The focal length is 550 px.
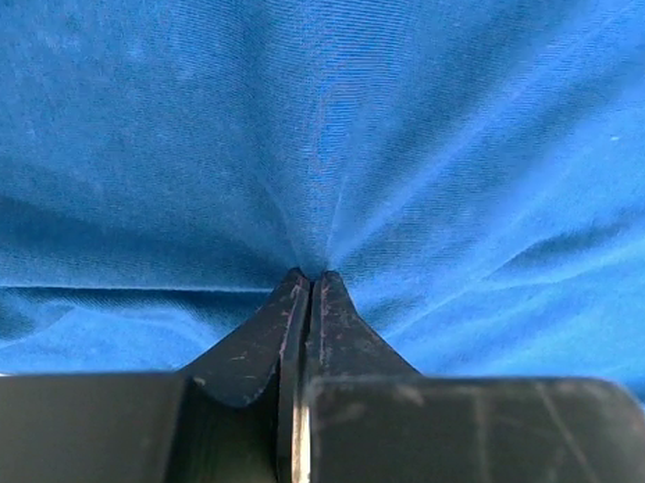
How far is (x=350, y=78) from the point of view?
0.399ft

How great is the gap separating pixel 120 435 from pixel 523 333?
20.0 cm

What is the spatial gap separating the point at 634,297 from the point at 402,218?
0.116 metres

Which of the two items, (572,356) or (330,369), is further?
(572,356)

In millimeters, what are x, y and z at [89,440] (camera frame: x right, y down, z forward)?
(-13, 11, 32)

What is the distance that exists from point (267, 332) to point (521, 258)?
0.108 m

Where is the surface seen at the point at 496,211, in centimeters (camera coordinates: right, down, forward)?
(4.9, -0.8, 15.2)

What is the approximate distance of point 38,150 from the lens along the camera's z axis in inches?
5.17

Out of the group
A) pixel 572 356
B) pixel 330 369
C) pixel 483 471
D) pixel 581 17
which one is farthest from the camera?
pixel 572 356

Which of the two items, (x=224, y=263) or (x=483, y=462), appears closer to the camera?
(x=483, y=462)

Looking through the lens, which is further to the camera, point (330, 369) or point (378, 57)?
point (378, 57)

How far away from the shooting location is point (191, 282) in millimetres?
152

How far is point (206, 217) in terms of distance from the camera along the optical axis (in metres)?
0.146

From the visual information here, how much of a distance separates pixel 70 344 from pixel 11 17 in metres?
0.105

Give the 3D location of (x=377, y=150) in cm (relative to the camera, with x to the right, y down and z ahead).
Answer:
(1.4, -2.3, 13.5)

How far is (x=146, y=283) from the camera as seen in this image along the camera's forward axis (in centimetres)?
15.0

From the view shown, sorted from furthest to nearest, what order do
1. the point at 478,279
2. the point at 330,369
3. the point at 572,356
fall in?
the point at 572,356 > the point at 478,279 > the point at 330,369

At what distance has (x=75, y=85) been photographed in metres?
0.122

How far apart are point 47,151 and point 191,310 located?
5.8cm

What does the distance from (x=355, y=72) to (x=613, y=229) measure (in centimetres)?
10.2

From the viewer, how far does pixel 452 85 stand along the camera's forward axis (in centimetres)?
12.7

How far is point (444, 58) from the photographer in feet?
0.407

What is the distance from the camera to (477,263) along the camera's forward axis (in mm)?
166
